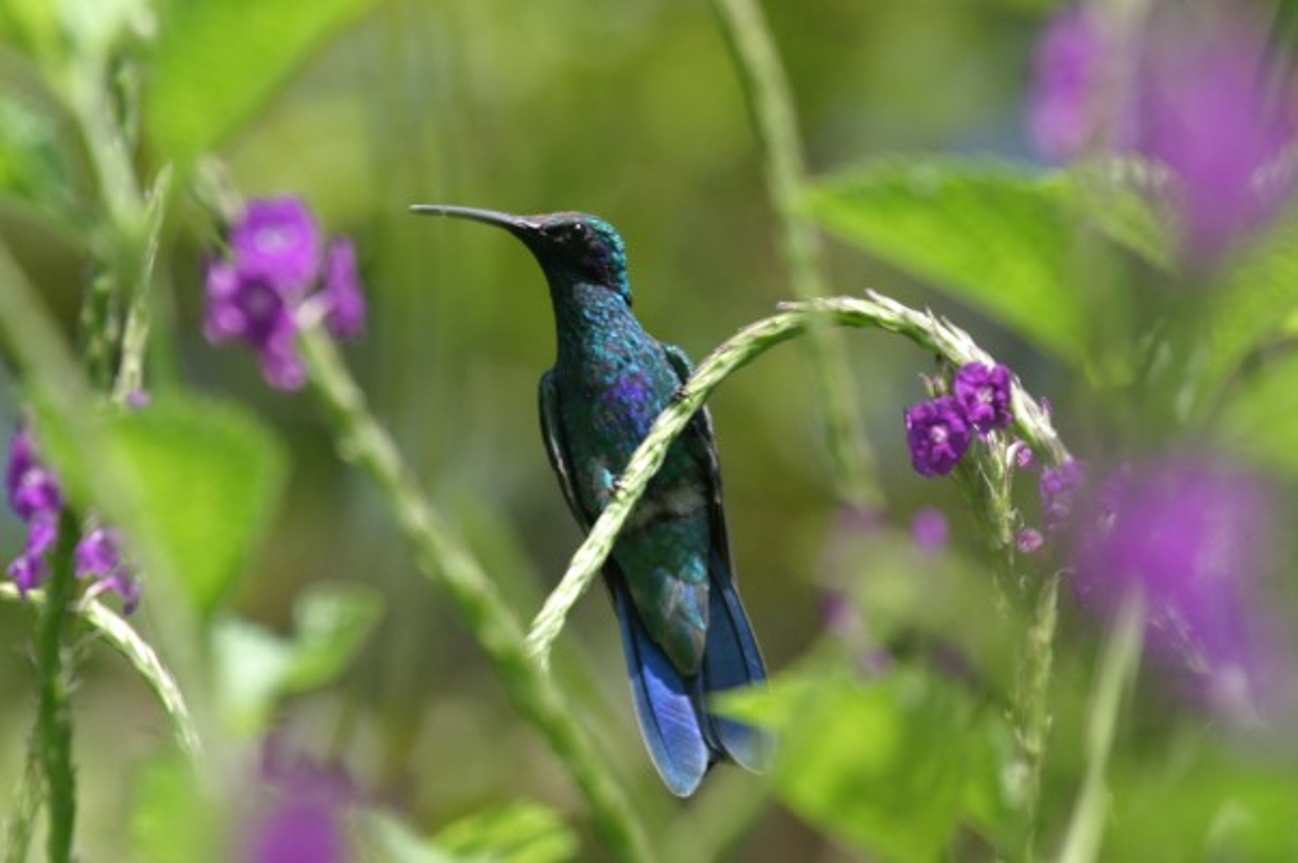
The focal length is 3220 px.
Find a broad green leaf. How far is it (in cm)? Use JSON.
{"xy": [887, 760], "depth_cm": 41.6}
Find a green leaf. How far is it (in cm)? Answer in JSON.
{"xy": [971, 238], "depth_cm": 47.0}
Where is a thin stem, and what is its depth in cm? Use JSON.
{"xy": [723, 370], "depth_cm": 55.7}
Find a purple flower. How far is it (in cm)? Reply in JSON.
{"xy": [1186, 562], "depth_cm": 39.7}
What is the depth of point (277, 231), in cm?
49.9
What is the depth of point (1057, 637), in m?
0.470
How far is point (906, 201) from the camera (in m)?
0.477
